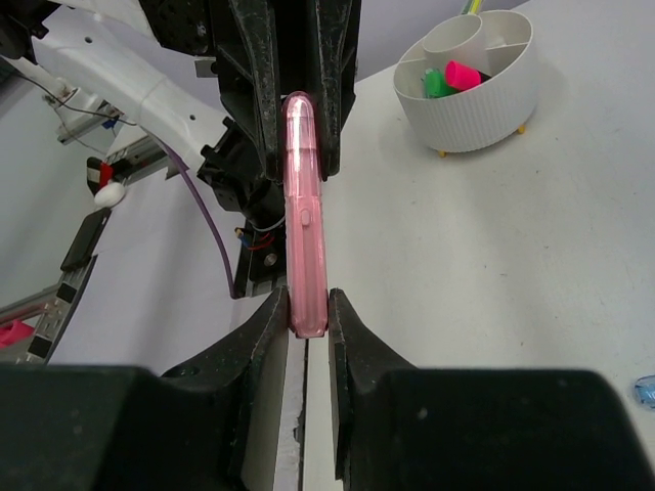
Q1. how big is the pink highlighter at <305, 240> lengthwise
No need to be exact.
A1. 84 millimetres

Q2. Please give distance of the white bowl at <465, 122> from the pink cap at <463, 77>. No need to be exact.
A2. 49 millimetres

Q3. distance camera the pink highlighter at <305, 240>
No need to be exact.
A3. 133 millimetres

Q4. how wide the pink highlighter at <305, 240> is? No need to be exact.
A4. 12 millimetres

